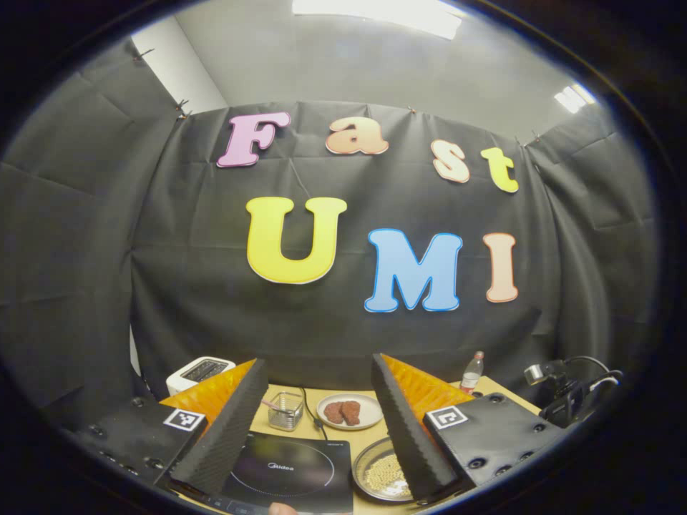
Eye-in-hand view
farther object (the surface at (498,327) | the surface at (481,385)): surface at (498,327)
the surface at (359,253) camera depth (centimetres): 78.0
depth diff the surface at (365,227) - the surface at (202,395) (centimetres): 71.3
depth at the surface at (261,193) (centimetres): 78.2
